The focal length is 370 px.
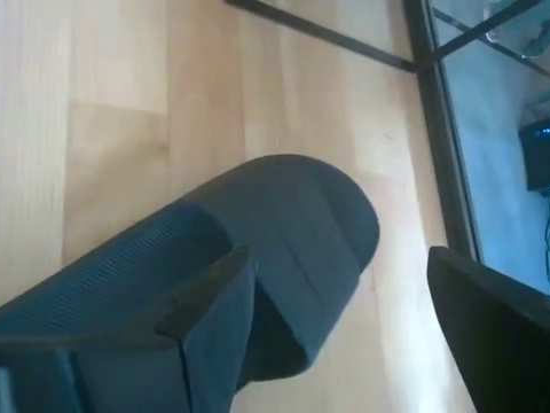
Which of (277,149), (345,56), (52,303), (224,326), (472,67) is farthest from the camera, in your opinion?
(472,67)

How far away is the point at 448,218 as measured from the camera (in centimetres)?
32.2

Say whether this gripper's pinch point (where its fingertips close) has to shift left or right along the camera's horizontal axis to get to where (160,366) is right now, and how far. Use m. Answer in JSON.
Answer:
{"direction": "left", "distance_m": 0.035}

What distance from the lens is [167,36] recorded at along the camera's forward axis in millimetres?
222

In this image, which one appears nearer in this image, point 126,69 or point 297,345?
point 297,345

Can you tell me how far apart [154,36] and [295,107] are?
0.099 m

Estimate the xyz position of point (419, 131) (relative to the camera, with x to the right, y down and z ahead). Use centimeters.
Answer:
(13.5, -7.0, 33.5)

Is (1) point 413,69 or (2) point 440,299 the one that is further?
(1) point 413,69

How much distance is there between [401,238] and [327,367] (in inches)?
4.66

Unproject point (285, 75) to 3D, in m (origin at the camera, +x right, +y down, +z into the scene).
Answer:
(0.008, -0.094, 0.263)

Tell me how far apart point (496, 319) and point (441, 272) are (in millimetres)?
23

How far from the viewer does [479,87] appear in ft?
7.157

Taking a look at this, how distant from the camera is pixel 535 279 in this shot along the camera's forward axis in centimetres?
207.0

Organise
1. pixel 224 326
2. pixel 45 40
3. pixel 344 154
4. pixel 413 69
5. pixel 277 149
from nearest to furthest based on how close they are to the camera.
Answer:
pixel 224 326 → pixel 45 40 → pixel 277 149 → pixel 344 154 → pixel 413 69

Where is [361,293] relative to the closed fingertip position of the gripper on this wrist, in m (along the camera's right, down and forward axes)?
(0.043, 0.043, 0.149)

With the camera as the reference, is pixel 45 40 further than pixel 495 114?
No

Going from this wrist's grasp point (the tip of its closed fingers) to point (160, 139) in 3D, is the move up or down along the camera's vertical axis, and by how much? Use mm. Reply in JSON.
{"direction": "up", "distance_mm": 54}

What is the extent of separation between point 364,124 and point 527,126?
2610 millimetres

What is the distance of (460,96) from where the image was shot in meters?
2.035

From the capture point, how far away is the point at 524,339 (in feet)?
0.204

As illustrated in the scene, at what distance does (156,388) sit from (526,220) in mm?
2602

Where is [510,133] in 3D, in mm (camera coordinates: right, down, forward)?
(1522, -470, 2274)

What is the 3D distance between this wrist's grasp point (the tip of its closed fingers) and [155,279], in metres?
0.089

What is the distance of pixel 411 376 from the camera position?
265 millimetres

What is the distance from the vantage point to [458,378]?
0.958 feet

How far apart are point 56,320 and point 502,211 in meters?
2.329

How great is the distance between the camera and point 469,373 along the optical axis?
0.080 metres
